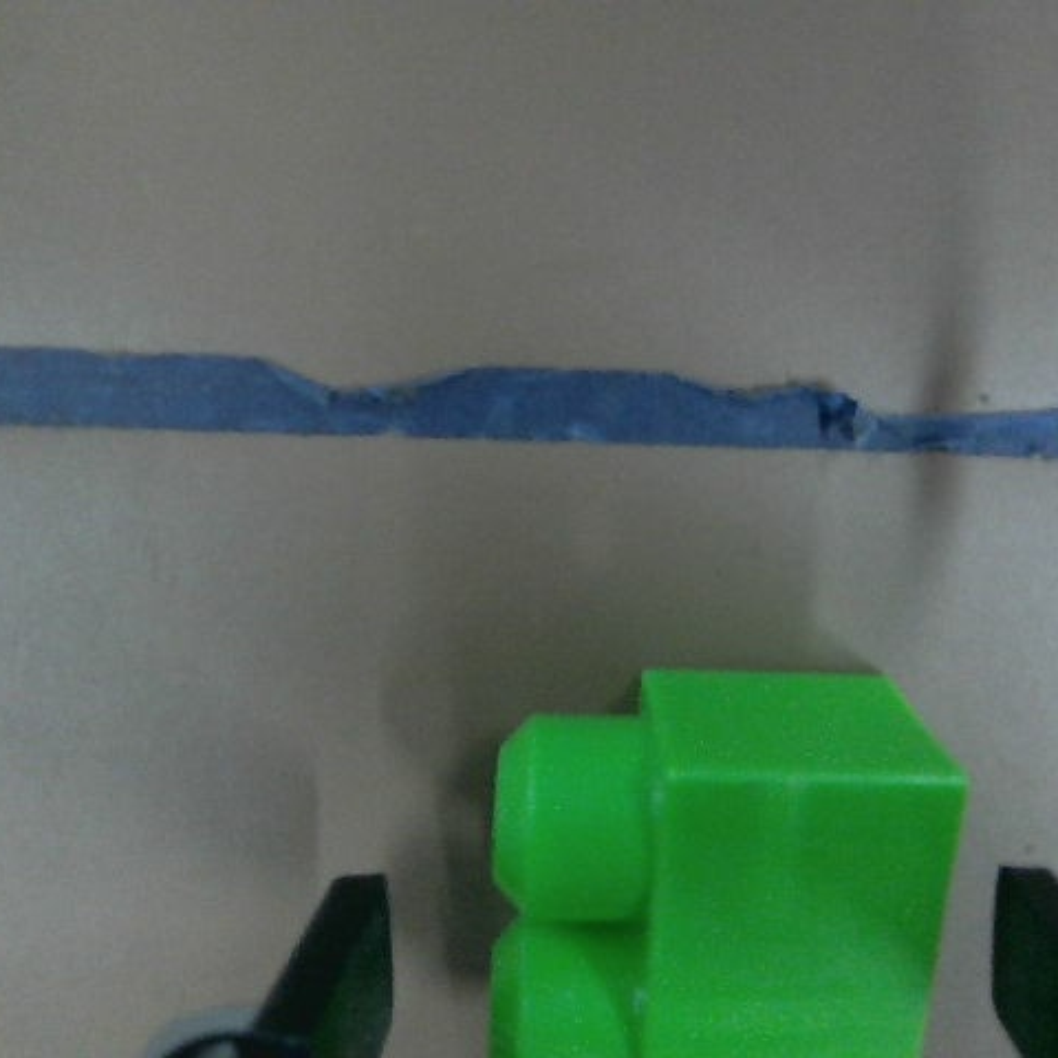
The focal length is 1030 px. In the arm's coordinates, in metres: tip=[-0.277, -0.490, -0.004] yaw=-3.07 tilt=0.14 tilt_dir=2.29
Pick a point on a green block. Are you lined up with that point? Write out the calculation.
Green block: at (726, 860)
Spot straight below the gripper: (686, 898)
Offset right in the picture ≈ 0.000 m
Offset up in the picture ≈ 0.026 m
Picture right, in the arm's axes = (cos(yaw), sin(yaw)) = (cos(-3.07), sin(-3.07)) = (-0.997, -0.072)
Picture up, in the arm's axes = (-sin(yaw), cos(yaw)) = (0.072, -0.997)
Move = offset right × picture right + offset up × picture up = 0.000 × (-0.997, -0.072) + 0.026 × (0.072, -0.997) = (0.002, -0.026) m
Goal = tip + move = (-0.277, -0.490) + (0.002, -0.026) = (-0.275, -0.516) m
Distance to move = √(0.002² + (-0.026)²) = 0.026 m
Lined up (within 0.02 m)? 0.026 ≥ 0.02, so no
